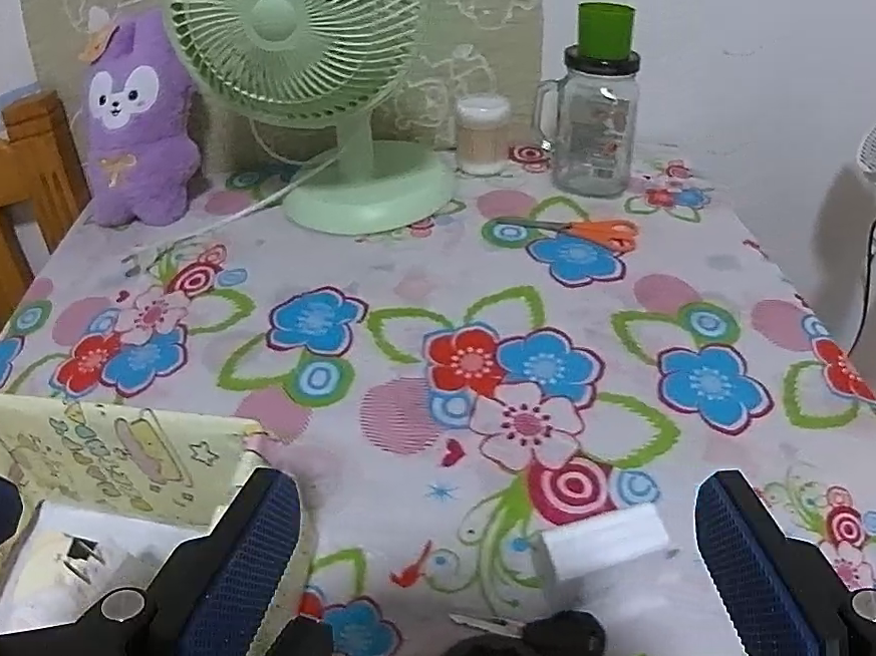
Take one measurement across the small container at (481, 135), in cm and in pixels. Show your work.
True span ≈ 8.6 cm
Opposite edges: (483, 93), (483, 176)
Span in the image = 176 - 93 = 83 px
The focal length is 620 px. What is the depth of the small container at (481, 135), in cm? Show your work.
Depth = focal length · true span / span in the image = 620 · 8.6 / 83 = 64.2 cm
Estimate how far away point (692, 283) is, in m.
0.489
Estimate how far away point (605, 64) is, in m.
0.515
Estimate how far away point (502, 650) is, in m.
0.250
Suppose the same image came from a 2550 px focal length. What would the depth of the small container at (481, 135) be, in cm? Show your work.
Depth = focal length · true span / span in the image = 2550 · 8.6 / 83 = 264.2 cm
